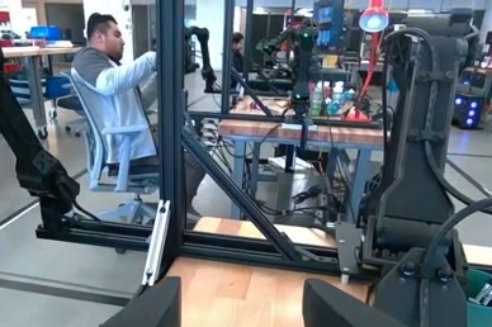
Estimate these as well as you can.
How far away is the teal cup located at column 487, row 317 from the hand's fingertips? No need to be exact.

About 44 centimeters

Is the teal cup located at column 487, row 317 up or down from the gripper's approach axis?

Down

